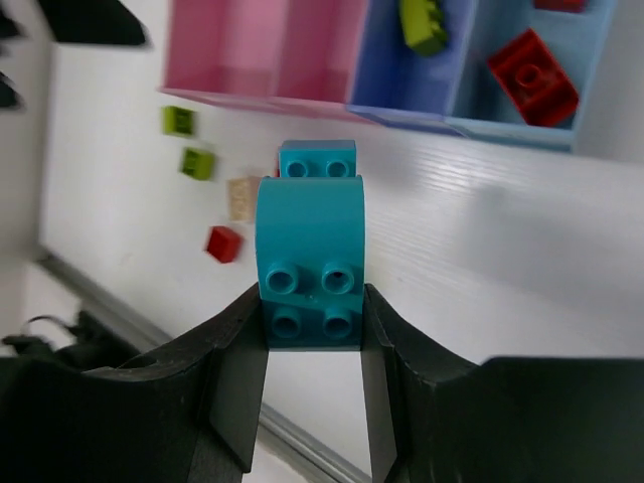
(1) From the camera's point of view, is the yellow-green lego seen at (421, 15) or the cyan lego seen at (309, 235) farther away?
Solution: Looks like the yellow-green lego.
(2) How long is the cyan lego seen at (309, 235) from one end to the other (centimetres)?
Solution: My estimate is 5.6 centimetres.
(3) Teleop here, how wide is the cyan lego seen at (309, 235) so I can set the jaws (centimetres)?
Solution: 3.1 centimetres, roughly.
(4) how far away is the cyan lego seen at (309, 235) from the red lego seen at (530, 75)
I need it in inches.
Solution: Somewhere around 8.6 inches.
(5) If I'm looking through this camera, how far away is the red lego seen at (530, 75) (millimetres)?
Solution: I'd estimate 253 millimetres.
